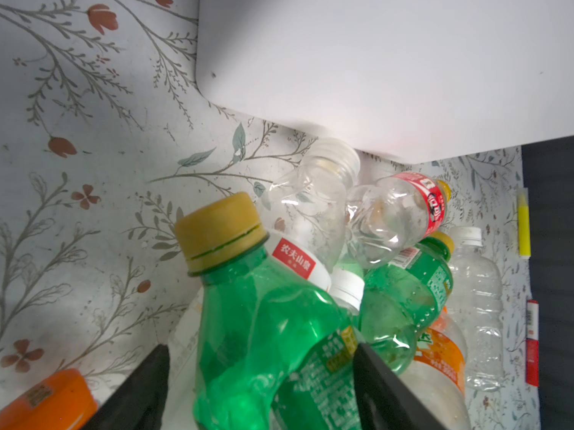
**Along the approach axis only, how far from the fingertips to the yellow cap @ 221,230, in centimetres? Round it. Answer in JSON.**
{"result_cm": 1}

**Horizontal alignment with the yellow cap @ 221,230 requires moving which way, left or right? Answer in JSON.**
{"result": "left"}

